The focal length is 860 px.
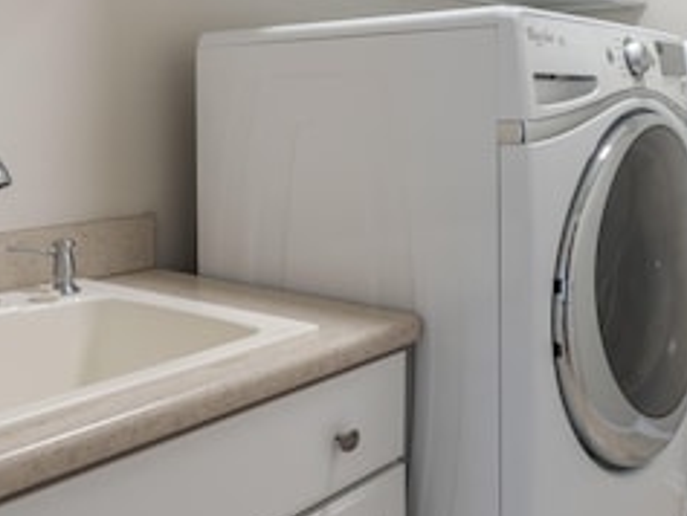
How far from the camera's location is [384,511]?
136cm

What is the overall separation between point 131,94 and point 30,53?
0.23 m

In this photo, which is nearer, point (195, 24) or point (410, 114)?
point (410, 114)

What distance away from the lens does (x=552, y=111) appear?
1280 millimetres

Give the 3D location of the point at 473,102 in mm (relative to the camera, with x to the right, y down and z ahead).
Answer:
(202, -240, 1283)

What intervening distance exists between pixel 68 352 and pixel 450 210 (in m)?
0.68

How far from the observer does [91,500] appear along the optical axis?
96cm

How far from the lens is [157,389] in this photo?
1028mm

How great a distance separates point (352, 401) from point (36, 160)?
2.46ft

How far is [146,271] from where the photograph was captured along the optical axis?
5.88 feet

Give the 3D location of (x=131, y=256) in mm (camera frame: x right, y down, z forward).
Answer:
(-406, -14, 1764)

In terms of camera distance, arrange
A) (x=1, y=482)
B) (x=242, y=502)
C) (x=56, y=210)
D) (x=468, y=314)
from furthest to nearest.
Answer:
(x=56, y=210)
(x=468, y=314)
(x=242, y=502)
(x=1, y=482)

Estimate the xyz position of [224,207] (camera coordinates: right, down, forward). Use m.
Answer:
(-0.22, -0.11, 1.70)

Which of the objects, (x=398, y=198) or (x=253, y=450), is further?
(x=398, y=198)

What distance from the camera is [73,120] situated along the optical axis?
64.9 inches

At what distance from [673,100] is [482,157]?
0.57m

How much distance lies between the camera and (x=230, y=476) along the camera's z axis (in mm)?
1110

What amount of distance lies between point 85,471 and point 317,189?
27.6 inches

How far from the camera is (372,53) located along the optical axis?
1.40 metres

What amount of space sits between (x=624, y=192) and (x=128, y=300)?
34.1 inches

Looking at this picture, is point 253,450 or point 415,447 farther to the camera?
point 415,447

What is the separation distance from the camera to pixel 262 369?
1109 mm

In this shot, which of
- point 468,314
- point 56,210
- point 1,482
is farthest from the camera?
point 56,210
